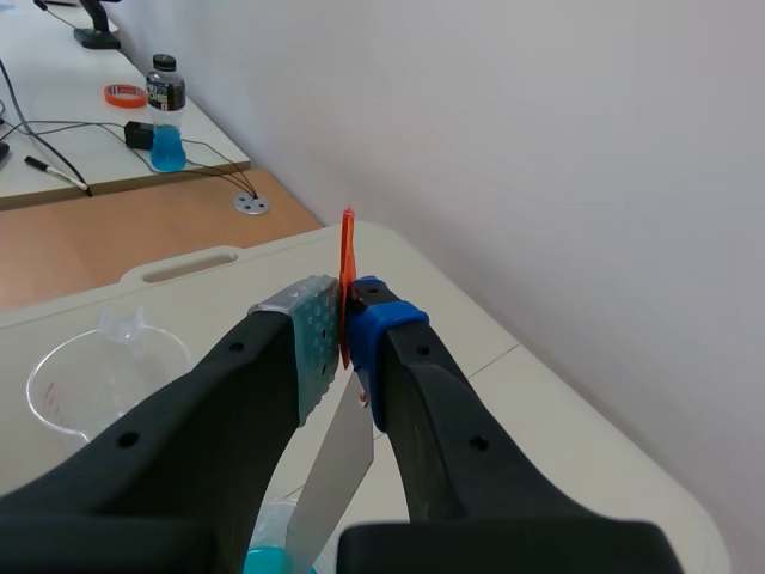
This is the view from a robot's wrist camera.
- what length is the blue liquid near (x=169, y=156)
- approx. 9.1 cm
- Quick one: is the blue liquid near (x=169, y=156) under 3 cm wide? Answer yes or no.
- no
